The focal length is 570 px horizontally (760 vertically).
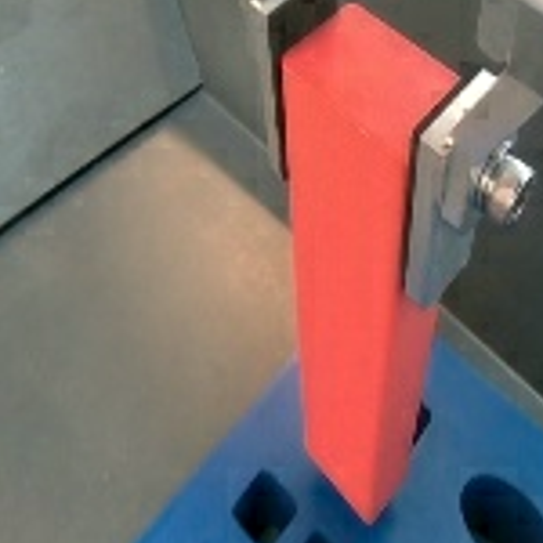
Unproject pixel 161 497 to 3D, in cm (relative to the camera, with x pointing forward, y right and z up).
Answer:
(30.5, -5.9, -9.1)

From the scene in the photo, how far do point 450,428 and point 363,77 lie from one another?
17.6cm

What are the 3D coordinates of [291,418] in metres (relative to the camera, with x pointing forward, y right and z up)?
(0.271, 0.010, -0.053)

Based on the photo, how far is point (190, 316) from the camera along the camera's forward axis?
365 millimetres

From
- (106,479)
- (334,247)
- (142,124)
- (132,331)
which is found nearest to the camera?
(334,247)

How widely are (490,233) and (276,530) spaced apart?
0.578ft

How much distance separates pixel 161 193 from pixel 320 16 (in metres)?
0.302

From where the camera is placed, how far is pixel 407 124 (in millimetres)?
116

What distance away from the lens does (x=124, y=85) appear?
450 millimetres

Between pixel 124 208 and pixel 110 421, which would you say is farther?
pixel 124 208

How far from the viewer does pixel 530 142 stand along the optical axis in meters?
0.295

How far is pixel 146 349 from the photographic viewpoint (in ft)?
1.160

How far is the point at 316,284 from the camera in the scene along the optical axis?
16.1cm

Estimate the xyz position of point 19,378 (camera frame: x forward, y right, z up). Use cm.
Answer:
(34.8, -14.8, -4.8)

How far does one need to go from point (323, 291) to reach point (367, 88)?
5.1 centimetres

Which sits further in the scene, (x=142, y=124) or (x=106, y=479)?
(x=142, y=124)

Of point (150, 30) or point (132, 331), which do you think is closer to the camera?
point (132, 331)

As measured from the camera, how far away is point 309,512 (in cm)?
24.6

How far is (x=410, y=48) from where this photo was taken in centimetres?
12.7

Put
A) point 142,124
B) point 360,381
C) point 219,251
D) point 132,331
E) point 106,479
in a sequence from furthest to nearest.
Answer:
point 142,124, point 219,251, point 132,331, point 106,479, point 360,381

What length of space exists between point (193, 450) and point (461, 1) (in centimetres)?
23.7

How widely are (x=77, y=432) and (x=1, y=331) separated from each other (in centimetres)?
8.0

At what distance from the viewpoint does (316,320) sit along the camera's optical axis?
0.171 meters
